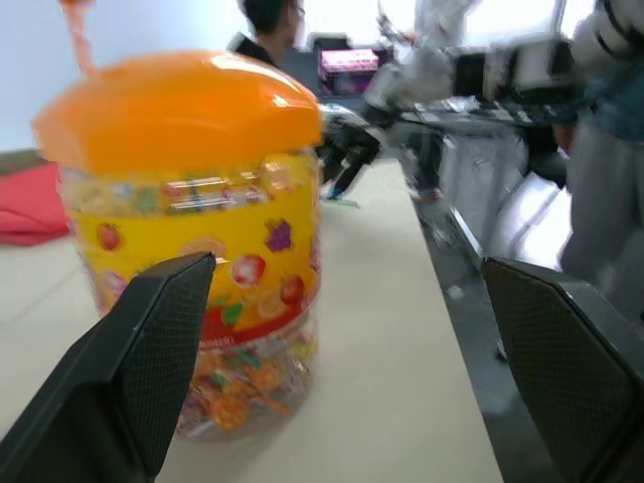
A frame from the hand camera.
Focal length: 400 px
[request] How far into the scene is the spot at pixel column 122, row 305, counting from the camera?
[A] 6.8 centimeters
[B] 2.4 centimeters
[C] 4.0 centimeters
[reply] A
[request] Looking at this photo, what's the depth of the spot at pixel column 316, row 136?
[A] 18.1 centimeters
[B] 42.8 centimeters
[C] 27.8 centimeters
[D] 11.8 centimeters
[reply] A
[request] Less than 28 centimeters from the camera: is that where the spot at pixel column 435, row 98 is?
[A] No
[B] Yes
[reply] A
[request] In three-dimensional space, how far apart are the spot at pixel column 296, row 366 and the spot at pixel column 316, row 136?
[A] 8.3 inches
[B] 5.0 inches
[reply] B
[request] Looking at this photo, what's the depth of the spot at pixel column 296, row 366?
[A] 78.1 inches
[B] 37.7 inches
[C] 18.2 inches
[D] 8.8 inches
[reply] D
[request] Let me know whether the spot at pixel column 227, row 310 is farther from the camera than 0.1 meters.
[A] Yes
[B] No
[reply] A
